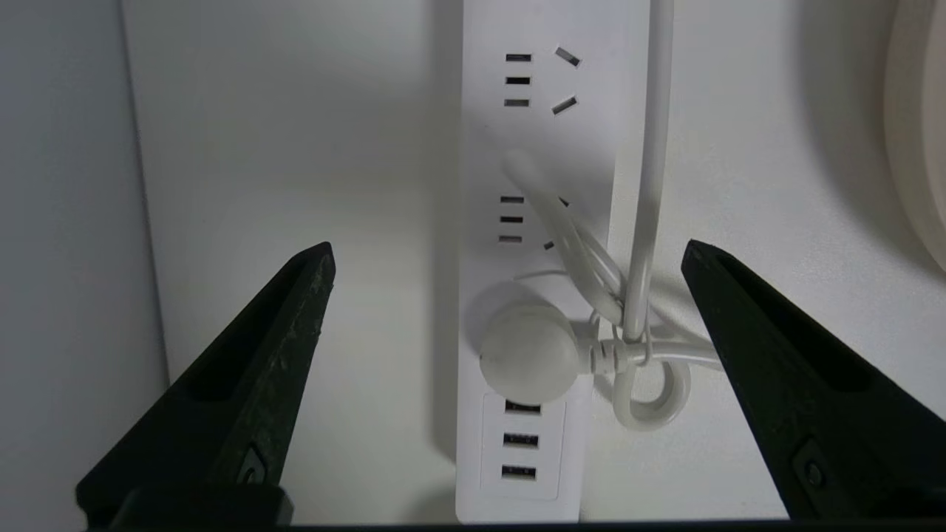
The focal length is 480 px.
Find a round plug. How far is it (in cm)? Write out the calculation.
Pixel: (527, 354)
Opposite edges: (516, 301), (539, 404)
Apparent size = sqrt((539 - 516)^2 + (404 - 301)^2) = 106 px
Physical size: about 3.6 cm
Depth = focal length * physical size / apparent size = 480 * 3.6 / 106 = 16.3 cm
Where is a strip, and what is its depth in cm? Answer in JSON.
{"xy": [536, 170], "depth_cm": 14.7}
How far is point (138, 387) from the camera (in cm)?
21.5
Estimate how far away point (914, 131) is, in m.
0.142
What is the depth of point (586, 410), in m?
0.170
